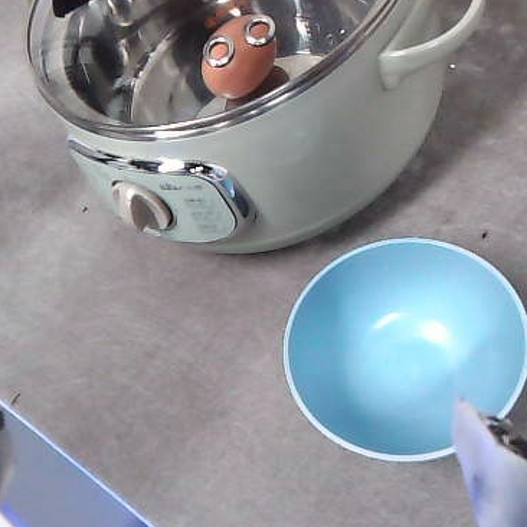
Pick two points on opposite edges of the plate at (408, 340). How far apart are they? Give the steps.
Real span ≈ 12.1 cm
Edges: (307, 418), (503, 277)
Span in pixels = √((503 - 307)² + (418 - 277)²) = 241 px
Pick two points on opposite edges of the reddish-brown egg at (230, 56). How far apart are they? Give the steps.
Real span ≈ 4.8 cm
Edges: (202, 56), (275, 56)
Span in pixels = 275 - 202 = 73 px
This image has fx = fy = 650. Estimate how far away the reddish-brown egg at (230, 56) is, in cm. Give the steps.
Distance from the camera = focal length · real span / span in pixels = 650 · 4.8 / 73 = 42.7 cm
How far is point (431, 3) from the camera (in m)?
0.339
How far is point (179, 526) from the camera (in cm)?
37.8
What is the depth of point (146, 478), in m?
0.398
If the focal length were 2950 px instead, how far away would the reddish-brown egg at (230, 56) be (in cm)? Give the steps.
Distance from the camera = focal length · real span / span in pixels = 2950 · 4.8 / 73 = 194.0 cm
